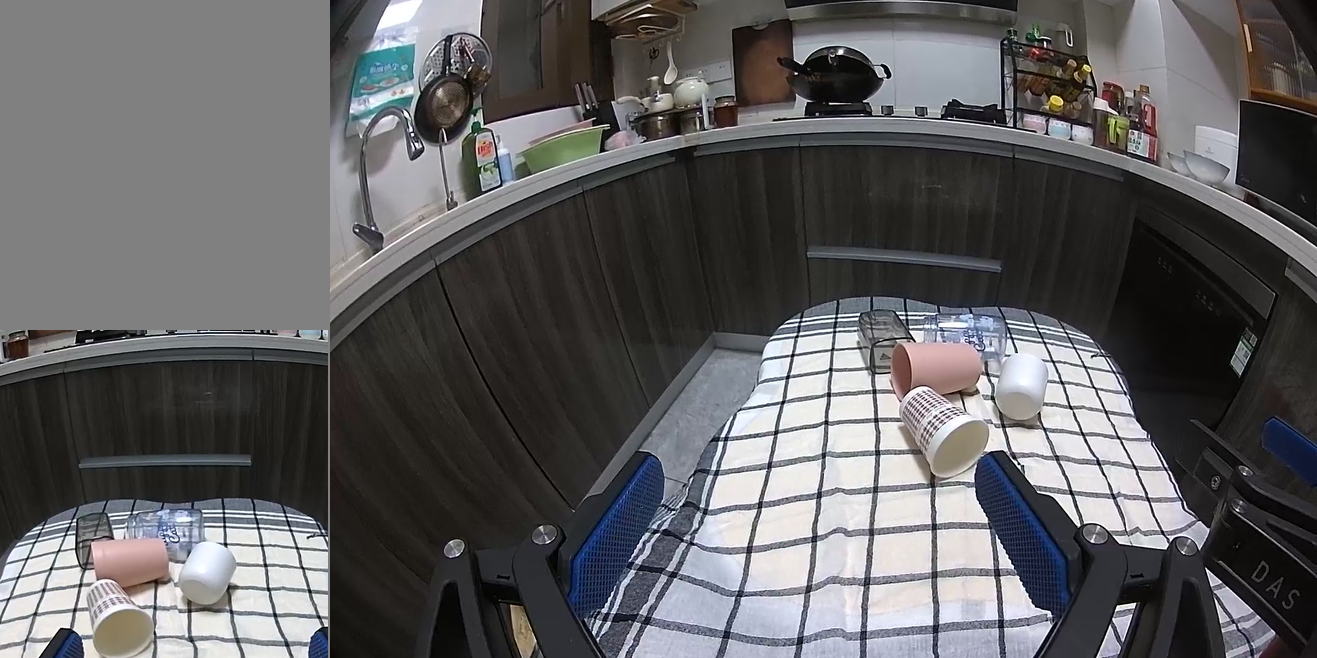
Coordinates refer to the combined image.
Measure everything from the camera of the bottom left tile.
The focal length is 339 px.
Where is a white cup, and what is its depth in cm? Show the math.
Location: (207, 572)
Opposite edges: (193, 603), (219, 543)
Size in pixels = √((219 − 193)² + (603 − 543)²) = 65 px
Physical size ≈ 8.7 cm
Distance = focal length × physical size ÷ size in pixels = 339 × 8.7 ÷ 65 = 45.4 cm
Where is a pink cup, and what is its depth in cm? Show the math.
Location: (130, 561)
Opposite edges: (93, 565), (169, 560)
Size in pixels = √((169 − 93)² + (565 − 560)²) = 76 px
Physical size ≈ 10.8 cm
Distance = focal length × physical size ÷ size in pixels = 339 × 10.8 ÷ 76 = 48.2 cm
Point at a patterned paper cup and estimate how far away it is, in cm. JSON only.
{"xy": [118, 620], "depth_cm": 36.0}
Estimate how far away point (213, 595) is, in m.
0.432
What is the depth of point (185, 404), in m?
0.971
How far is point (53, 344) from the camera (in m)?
1.324
